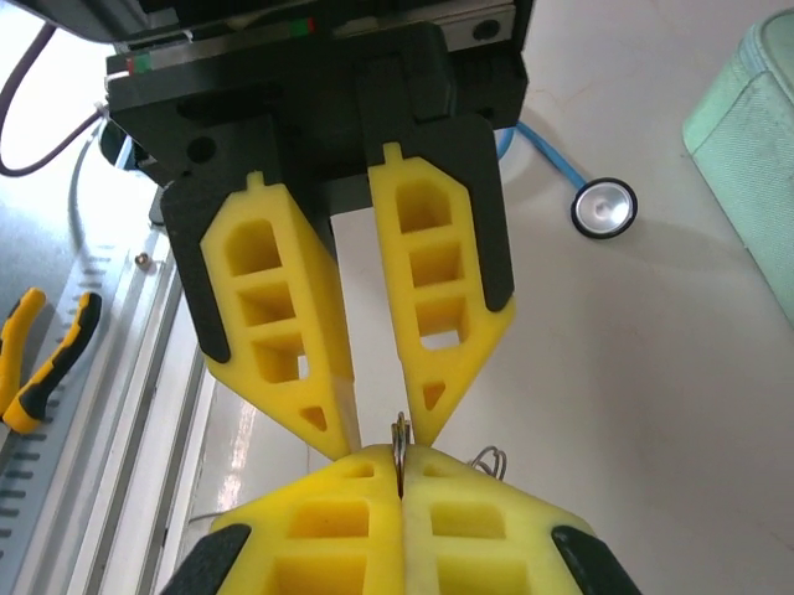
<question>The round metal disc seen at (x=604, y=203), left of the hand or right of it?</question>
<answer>Right</answer>
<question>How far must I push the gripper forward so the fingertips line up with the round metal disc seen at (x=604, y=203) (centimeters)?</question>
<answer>28.3 cm</answer>
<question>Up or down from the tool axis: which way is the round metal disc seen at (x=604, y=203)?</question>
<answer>Down</answer>
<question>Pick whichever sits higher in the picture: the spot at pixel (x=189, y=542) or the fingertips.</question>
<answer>The fingertips</answer>
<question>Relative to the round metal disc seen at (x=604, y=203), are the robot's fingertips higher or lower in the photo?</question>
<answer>Lower</answer>
